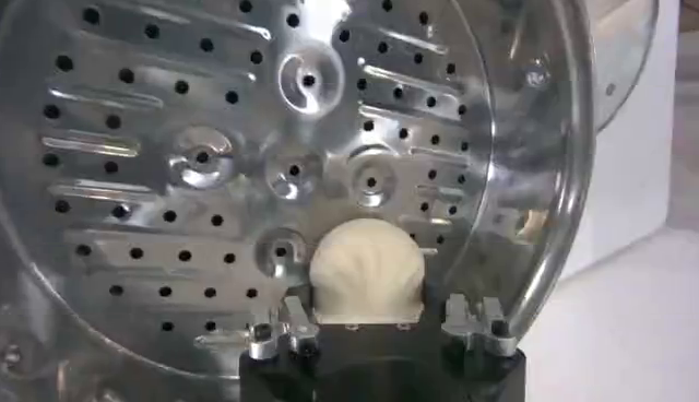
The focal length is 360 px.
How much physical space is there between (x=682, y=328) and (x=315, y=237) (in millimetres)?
456

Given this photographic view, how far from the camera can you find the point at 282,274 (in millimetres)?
221

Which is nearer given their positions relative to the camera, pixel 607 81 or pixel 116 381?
pixel 116 381

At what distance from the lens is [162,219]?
0.191 meters

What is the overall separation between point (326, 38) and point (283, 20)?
0.080 feet

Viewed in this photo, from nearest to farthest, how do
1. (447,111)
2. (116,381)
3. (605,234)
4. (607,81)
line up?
(116,381), (447,111), (607,81), (605,234)

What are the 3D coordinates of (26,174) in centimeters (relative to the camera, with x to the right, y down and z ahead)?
(-15.2, -1.5, 16.4)

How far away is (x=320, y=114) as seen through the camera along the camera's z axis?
20.5 centimetres

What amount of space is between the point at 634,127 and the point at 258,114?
1.775ft

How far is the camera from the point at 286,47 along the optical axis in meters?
0.191

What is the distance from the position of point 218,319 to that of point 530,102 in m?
0.225

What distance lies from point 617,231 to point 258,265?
56.8 cm

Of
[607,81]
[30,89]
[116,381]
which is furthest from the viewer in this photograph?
[607,81]

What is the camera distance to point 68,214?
17.4 cm

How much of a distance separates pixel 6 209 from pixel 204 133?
0.313 feet

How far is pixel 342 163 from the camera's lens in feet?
0.712

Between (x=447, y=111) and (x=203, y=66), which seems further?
(x=447, y=111)

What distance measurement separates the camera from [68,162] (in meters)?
0.170

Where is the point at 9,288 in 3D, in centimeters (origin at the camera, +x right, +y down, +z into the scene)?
(-15.8, 3.8, 16.3)

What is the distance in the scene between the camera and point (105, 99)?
0.560 feet

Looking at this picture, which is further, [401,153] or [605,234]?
[605,234]

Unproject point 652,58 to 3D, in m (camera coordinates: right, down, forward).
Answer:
(0.401, -0.197, 0.470)

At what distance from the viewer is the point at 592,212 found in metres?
0.513
